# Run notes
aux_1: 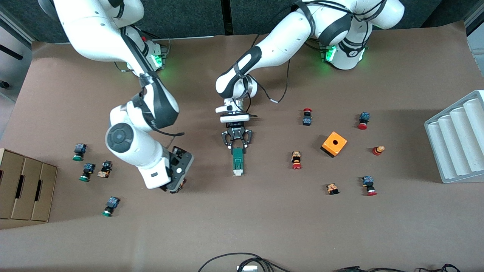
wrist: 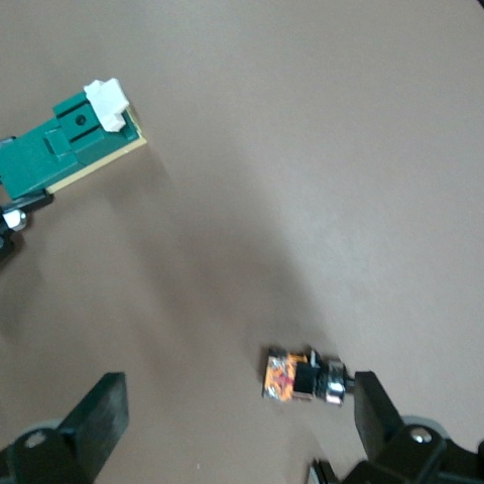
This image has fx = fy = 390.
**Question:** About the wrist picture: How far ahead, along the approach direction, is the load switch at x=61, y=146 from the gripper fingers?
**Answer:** about 170 mm

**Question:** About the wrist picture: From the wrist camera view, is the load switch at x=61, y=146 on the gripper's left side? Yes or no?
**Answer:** yes

